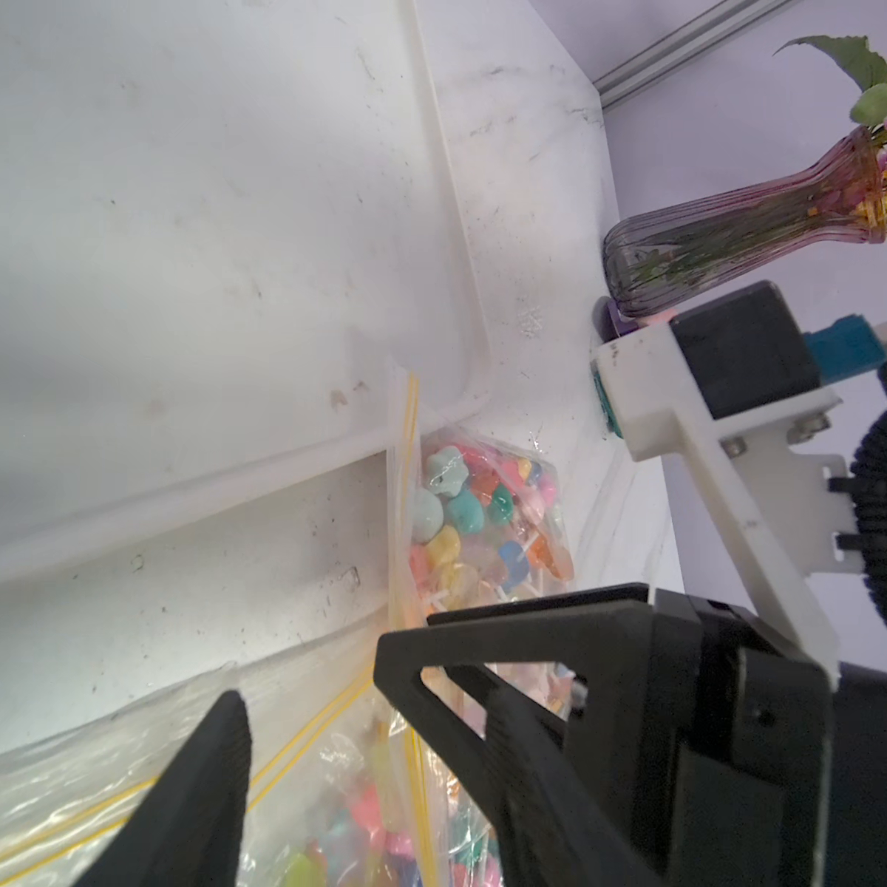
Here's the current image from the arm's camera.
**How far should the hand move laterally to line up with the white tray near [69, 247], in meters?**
left 0.089 meters

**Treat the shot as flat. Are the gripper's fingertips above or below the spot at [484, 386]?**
below

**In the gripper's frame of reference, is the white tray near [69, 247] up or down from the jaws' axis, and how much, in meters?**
up 0.069 meters

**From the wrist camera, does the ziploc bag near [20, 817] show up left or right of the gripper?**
left

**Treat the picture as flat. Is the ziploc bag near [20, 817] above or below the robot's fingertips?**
below

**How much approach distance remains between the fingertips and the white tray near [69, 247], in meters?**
0.091 meters

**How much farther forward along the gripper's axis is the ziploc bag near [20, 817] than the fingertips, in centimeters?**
0.6 centimeters

